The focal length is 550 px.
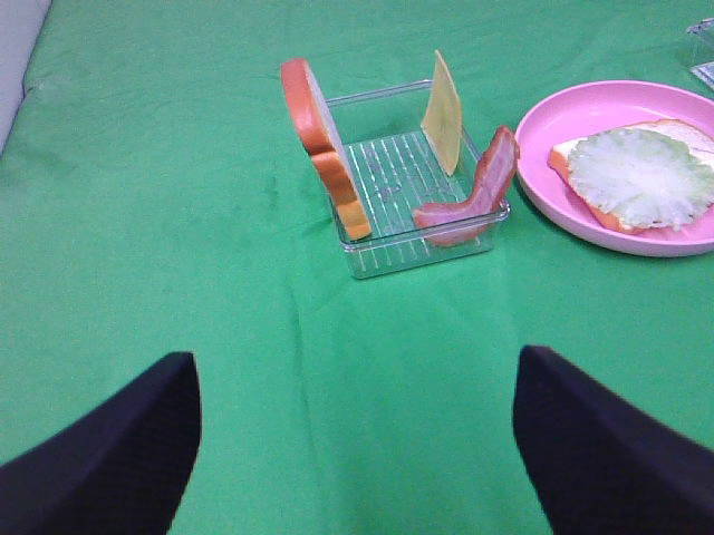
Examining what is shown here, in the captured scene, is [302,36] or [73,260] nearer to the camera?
[73,260]

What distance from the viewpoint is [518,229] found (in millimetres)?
467

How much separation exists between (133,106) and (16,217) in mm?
184

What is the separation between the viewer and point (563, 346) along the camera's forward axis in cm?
39.2

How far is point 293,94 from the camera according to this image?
1.261 feet

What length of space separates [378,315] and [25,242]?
33.3 cm

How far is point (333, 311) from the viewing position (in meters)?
0.427

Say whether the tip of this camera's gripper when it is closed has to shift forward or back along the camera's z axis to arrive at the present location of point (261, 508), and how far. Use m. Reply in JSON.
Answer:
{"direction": "forward", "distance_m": 0.216}

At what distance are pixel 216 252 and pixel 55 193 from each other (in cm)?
19.5

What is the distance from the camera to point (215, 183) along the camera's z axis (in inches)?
21.13

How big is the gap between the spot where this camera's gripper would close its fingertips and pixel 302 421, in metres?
0.268

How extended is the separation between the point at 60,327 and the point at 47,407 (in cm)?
6.9

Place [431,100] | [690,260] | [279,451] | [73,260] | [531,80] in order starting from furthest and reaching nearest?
[531,80]
[431,100]
[73,260]
[690,260]
[279,451]

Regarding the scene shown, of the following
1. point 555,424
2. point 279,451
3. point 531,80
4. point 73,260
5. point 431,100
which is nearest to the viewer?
point 555,424

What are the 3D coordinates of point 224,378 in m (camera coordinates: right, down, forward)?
(-0.093, 0.097, 0.397)

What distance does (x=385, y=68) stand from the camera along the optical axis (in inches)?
25.35

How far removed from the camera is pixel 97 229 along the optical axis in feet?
1.664

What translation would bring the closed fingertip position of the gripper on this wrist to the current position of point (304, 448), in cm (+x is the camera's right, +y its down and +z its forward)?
(-3.3, 10.2, 23.8)

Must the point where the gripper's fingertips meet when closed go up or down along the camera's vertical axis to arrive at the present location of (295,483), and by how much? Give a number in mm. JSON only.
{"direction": "down", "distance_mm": 118}

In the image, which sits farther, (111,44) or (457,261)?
(111,44)

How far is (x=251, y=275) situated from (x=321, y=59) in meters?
0.329

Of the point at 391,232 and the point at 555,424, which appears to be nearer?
the point at 555,424

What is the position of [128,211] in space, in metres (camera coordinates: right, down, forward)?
(-0.212, -0.030, 0.520)

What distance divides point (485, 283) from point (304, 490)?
20.2cm

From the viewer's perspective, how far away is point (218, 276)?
1.508ft

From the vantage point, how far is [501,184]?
42.0 centimetres

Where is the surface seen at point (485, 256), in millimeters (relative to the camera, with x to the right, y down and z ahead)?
(107, 11, 451)
